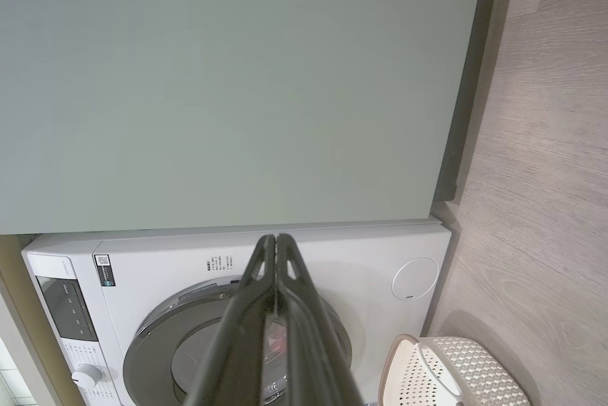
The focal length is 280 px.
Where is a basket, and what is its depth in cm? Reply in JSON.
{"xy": [443, 372], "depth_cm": 49.6}
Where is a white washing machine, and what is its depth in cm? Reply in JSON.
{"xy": [137, 288], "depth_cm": 54.3}
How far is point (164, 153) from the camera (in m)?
0.469
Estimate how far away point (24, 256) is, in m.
0.512
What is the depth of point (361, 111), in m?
0.493
